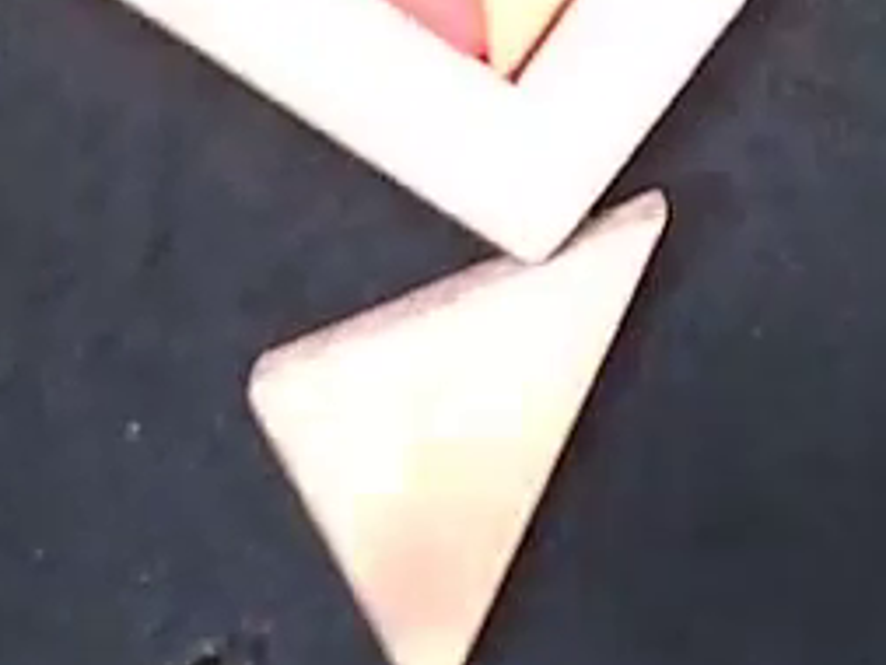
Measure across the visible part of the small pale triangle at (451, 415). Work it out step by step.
Physical span ≈ 2.3 cm
Edge pixels: (292, 343), (553, 462)
Apparent span = √((553 − 292)² + (462 − 343)²) = 287 px
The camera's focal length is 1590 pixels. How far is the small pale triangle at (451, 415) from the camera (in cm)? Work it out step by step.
Distance from the camera = focal length × physical span / apparent span = 1590 × 2.3 / 287 = 12.7 cm
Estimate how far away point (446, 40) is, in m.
0.114
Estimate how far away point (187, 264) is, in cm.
12.6
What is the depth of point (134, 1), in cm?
11.3
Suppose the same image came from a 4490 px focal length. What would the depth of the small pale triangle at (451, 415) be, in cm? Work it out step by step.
Distance from the camera = focal length × physical span / apparent span = 4490 × 2.3 / 287 = 36.0 cm
